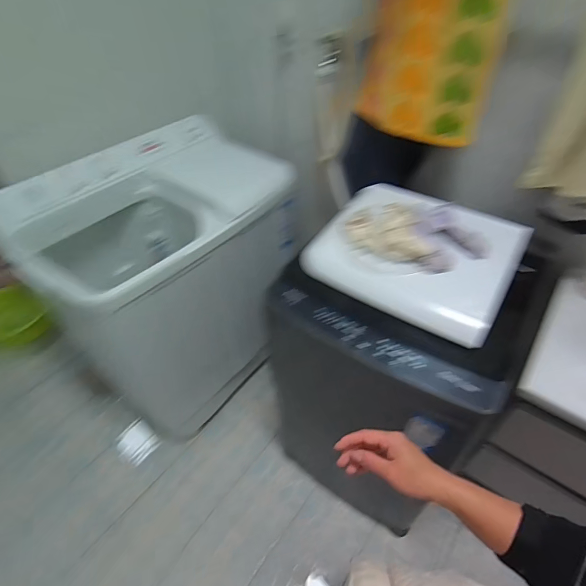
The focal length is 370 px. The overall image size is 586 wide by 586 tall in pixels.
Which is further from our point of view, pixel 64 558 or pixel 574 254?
pixel 64 558

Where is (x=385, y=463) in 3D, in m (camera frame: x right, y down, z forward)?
(0.116, 0.212, 0.432)

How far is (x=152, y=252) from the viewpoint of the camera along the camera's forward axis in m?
1.291

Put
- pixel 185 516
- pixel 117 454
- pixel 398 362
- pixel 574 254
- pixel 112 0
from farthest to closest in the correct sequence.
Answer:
pixel 117 454 > pixel 185 516 > pixel 112 0 > pixel 574 254 > pixel 398 362

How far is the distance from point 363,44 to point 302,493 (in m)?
1.363

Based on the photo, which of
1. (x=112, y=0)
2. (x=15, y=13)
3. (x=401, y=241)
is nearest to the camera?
(x=401, y=241)

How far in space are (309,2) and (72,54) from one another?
0.664 metres

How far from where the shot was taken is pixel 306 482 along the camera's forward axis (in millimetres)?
1300

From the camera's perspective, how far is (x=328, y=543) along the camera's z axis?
1164 mm

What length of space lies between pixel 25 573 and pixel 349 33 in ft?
5.727

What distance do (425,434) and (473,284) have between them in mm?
317

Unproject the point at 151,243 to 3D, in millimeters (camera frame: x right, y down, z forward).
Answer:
(-451, -154, 1272)

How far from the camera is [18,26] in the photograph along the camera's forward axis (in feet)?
3.227

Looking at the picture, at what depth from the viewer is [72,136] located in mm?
1133

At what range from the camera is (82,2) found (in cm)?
104.4

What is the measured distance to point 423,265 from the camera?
2.380ft

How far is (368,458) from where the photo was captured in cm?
44.7

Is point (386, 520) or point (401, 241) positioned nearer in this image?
point (401, 241)

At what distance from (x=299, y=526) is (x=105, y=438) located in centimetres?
79.7

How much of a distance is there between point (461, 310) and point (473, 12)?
0.569m

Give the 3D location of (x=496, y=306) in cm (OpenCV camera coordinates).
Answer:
(38.3, 2.8, 64.6)

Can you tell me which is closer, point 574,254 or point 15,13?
point 574,254

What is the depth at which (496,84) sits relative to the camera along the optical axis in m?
0.740
